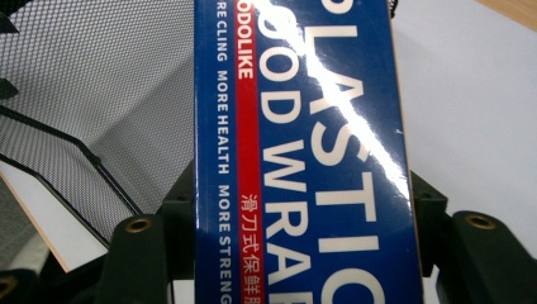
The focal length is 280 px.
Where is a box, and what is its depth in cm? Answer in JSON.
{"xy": [298, 157], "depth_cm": 7.2}
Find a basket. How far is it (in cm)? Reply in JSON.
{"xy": [81, 95], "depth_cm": 33.1}
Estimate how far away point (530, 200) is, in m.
0.247
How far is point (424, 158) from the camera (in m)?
0.267
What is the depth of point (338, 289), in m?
0.067
